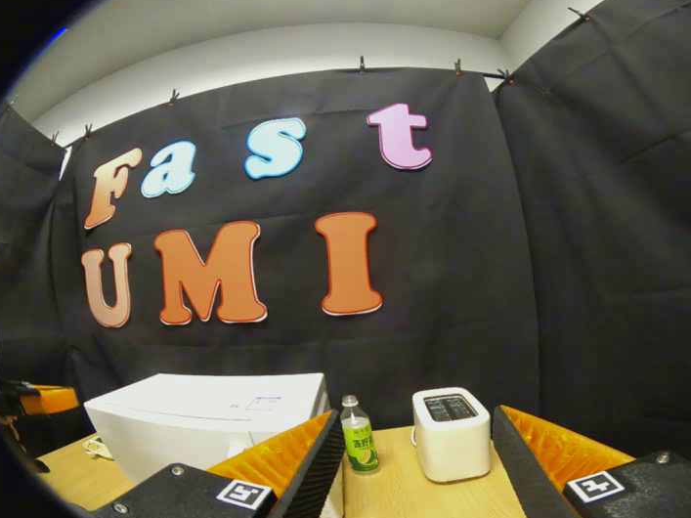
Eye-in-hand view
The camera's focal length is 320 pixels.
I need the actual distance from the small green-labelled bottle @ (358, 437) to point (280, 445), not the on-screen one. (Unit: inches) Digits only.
18.8
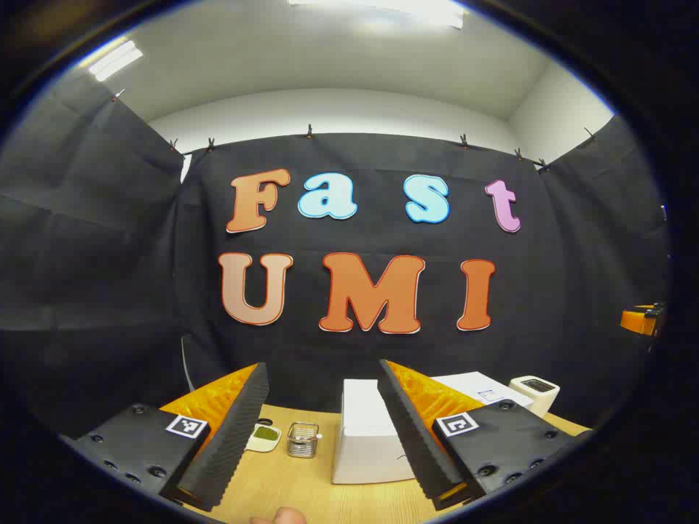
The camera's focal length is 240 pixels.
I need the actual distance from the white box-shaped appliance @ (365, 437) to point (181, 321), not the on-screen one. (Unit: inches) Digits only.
37.2
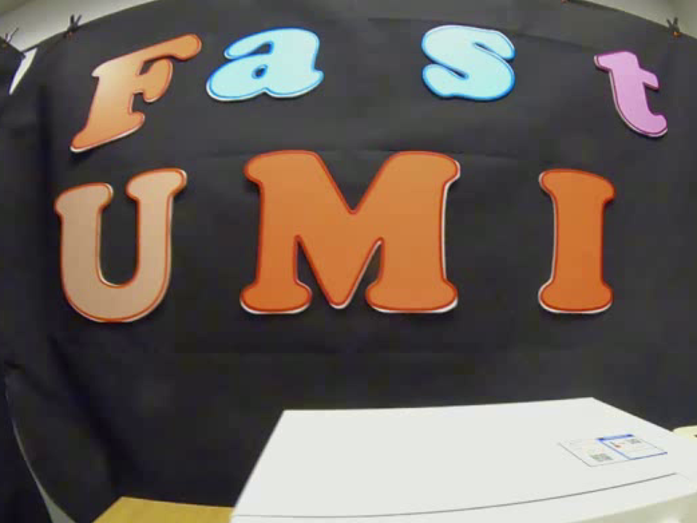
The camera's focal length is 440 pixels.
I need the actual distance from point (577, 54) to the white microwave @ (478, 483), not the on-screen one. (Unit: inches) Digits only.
38.1
